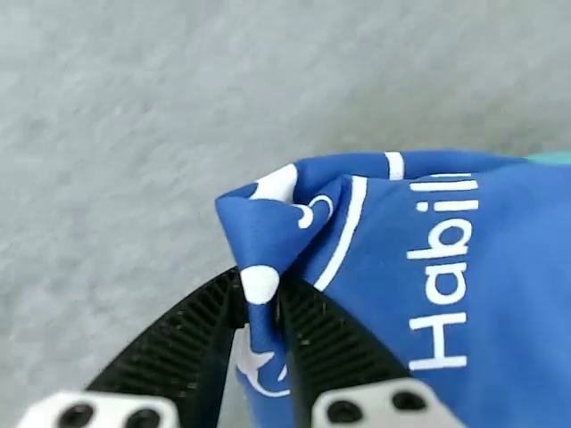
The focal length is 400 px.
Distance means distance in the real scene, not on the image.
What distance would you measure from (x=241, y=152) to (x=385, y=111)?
0.328 feet

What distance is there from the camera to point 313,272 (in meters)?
0.134

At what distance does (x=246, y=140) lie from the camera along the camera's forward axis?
24.9cm

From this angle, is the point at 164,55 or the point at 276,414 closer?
the point at 276,414

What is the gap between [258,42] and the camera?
0.256m

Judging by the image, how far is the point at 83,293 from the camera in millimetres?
229

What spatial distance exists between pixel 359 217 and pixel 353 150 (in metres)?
0.129

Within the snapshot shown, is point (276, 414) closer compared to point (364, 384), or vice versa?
point (364, 384)

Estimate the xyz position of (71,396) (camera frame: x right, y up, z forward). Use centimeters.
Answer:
(-3.7, -3.4, 7.4)

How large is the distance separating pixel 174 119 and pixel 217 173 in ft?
0.134

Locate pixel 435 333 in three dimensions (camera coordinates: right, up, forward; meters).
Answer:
(0.051, -0.040, 0.129)

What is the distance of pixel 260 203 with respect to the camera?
122 mm

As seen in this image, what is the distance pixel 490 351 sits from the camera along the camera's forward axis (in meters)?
0.129

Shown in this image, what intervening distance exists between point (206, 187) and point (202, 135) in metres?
0.032

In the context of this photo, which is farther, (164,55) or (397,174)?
(164,55)

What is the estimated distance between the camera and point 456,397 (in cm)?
12.5

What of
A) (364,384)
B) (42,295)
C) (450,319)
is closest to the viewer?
(364,384)

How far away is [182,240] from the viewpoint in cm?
23.7

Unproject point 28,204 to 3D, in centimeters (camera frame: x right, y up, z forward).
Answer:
(-13.7, 0.3, 22.7)

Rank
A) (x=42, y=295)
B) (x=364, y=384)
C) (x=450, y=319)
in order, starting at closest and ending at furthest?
(x=364, y=384) → (x=450, y=319) → (x=42, y=295)

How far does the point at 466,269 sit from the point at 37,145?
226 mm

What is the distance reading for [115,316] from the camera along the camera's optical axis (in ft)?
0.749

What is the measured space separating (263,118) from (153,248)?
0.103 metres
